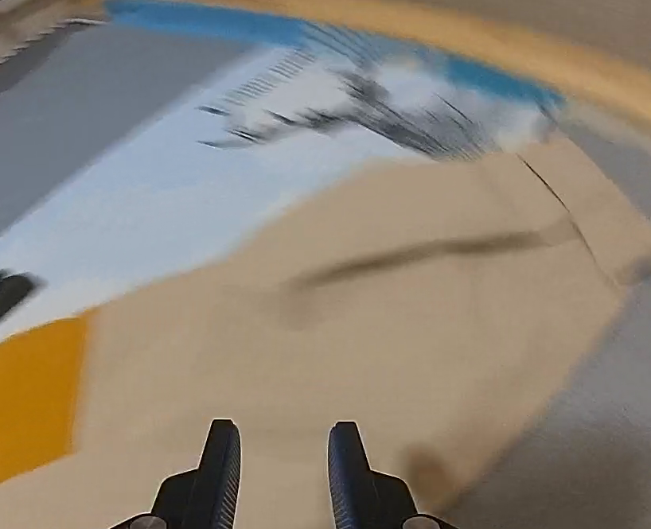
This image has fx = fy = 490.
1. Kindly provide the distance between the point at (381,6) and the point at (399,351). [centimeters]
Approximately 36.7 centimeters
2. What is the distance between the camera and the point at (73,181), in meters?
Approximately 0.414 meters
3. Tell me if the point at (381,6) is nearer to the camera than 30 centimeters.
No
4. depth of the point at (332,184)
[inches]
Approximately 11.7 inches
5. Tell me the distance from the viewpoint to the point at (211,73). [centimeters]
Approximately 49.4 centimeters
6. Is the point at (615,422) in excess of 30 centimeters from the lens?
No
